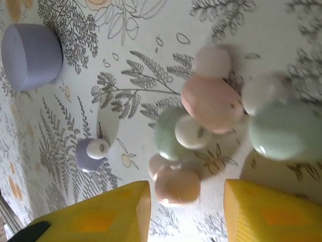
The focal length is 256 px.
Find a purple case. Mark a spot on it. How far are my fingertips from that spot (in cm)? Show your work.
Where the fingertips would meet: pixel (187, 192), depth ≈ 9.3 cm
Purple case: pixel (31, 57), depth ≈ 15.6 cm
Forward = object depth - fingertip depth = 15.6 - 9.3 = 6.3 cm
Right of the fingertips ≈ -9.5 cm
Down from the fingertips ≈ -5.9 cm
Straight-line distance = √(forward² + right² + down²) = √(6.3² + (-9.5)² + (-5.9)²) = 12.8 cm
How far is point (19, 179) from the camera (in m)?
0.363
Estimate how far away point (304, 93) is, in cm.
6.9
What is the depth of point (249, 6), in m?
0.075
